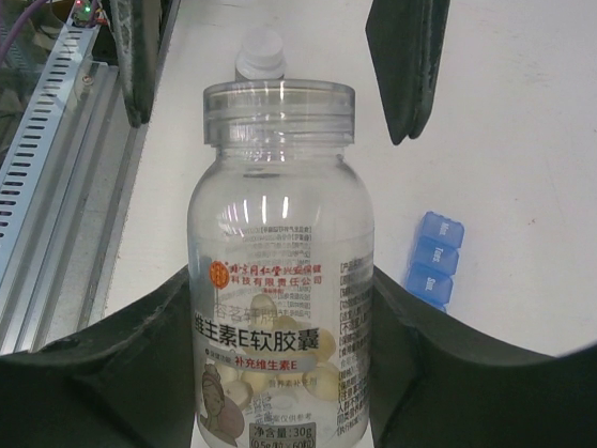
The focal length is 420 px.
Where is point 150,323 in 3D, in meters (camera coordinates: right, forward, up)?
(-0.032, 0.088, -0.021)

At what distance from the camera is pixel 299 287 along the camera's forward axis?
9.4 centimetres

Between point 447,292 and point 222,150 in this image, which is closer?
point 222,150

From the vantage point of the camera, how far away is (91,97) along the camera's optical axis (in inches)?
17.25

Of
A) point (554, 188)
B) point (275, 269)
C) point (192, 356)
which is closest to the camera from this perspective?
point (275, 269)

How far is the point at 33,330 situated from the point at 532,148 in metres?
0.540

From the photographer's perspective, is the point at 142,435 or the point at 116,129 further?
the point at 116,129

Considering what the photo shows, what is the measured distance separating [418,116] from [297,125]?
0.048 meters

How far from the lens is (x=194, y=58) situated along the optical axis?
479 mm

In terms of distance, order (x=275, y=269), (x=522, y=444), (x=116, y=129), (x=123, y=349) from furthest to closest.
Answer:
1. (x=116, y=129)
2. (x=275, y=269)
3. (x=123, y=349)
4. (x=522, y=444)

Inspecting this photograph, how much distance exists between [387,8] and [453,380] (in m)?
0.130

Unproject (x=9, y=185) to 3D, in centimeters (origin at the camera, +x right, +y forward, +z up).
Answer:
(-27.3, 38.1, 3.6)

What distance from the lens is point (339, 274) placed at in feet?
0.321

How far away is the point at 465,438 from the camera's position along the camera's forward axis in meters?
0.063

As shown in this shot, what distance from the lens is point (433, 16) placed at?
0.121 m

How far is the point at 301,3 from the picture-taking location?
21.59 inches

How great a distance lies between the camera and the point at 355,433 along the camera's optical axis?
109mm

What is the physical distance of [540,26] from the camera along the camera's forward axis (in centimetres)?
59.8

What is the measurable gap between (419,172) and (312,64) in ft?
0.605

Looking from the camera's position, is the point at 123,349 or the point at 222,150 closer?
the point at 123,349

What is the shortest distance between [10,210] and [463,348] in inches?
16.45

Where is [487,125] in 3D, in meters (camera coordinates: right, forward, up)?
(0.222, 0.493, 0.116)

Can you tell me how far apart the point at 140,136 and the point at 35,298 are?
0.603 feet
